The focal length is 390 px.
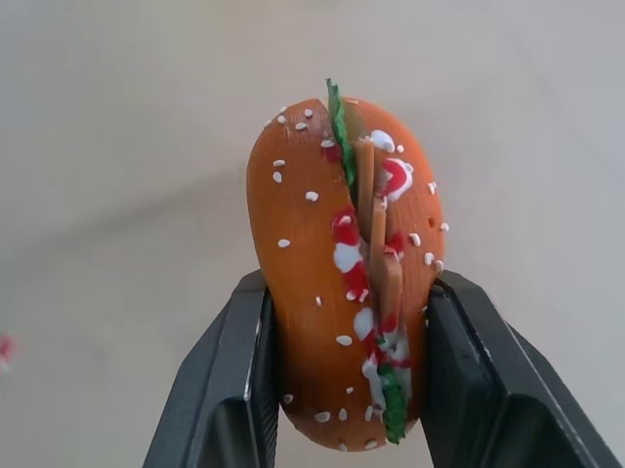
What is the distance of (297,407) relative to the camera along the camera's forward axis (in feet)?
0.23

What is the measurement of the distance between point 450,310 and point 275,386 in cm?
3.5

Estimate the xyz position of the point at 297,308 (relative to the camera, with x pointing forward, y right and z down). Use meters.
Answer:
(0.068, -0.002, 0.013)

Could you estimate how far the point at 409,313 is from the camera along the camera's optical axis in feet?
0.22

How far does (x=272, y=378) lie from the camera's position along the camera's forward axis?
0.07 metres

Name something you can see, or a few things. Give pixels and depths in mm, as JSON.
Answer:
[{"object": "orange snack", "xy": [343, 292], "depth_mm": 66}]

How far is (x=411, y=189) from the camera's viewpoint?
0.07m

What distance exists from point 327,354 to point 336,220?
0.076 feet

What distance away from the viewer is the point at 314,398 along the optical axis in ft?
0.23

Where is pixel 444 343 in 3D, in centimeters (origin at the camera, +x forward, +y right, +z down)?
(6.4, 2.3, 1.8)

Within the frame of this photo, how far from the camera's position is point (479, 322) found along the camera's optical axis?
0.06 m

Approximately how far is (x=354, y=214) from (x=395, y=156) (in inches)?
0.58

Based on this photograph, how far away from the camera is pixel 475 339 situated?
0.06 m

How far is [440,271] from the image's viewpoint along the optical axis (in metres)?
0.07
